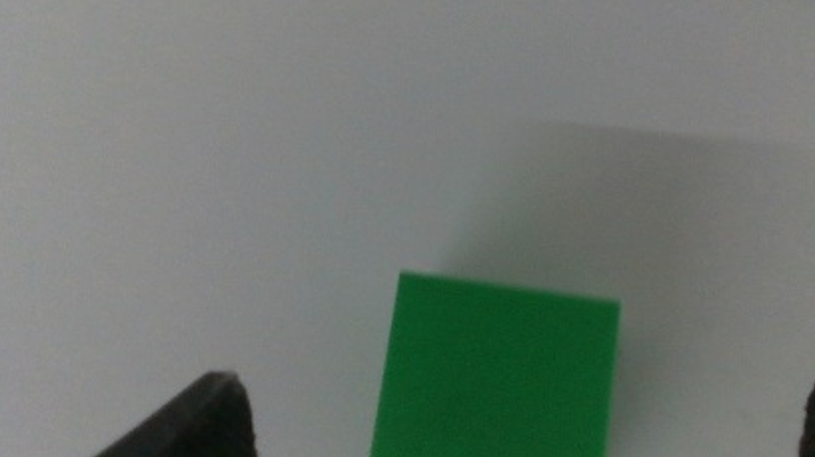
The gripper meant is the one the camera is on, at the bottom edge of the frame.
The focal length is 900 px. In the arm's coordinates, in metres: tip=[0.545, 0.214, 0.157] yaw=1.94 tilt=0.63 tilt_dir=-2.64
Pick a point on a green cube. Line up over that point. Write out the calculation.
Green cube: pixel (490, 404)
Spot straight below the gripper: (542, 439)
Offset right in the image ~ -0.011 m
Offset up in the image ~ 0.007 m
Image right, in the arm's axes = (cos(yaw), sin(yaw)) = (cos(1.94), sin(1.94)) = (-0.361, 0.933)
Image up, in the arm's axes = (-sin(yaw), cos(yaw)) = (-0.933, -0.361)
Move = offset right * image right + offset up * image up = -0.011 * (-0.361, 0.933) + 0.007 * (-0.933, -0.361) = (-0.003, -0.013) m
Target = tip + move = (0.545, 0.214) + (-0.003, -0.013) = (0.542, 0.201) m
Distance to move = sqrt((-0.003)**2 + (-0.013)**2) = 0.013 m
Lined up already (within 0.02 m)? 0.013 < 0.02, so yes
